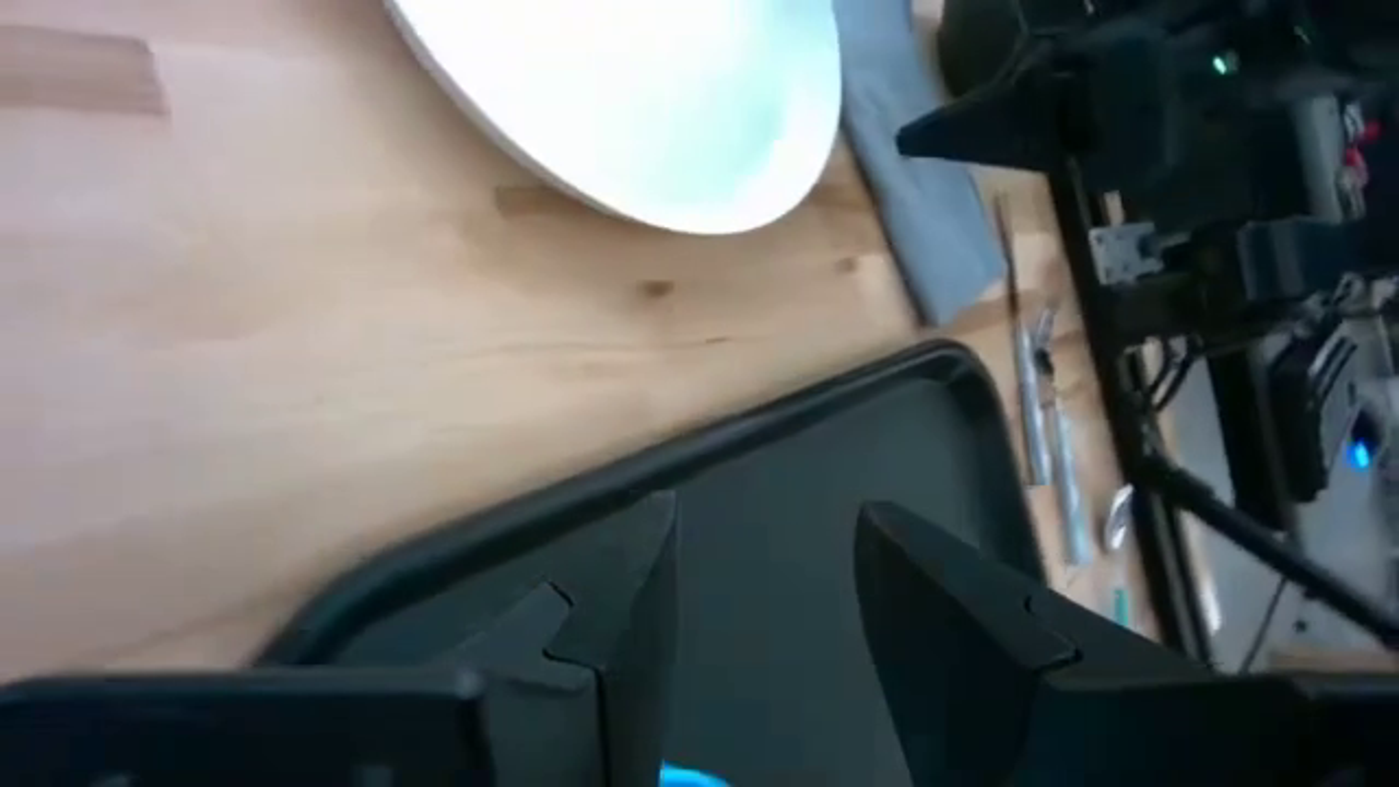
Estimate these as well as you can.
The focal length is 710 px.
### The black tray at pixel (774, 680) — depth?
around 32.6 cm

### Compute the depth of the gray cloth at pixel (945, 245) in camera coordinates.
around 47.2 cm

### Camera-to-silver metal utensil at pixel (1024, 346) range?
around 54.8 cm

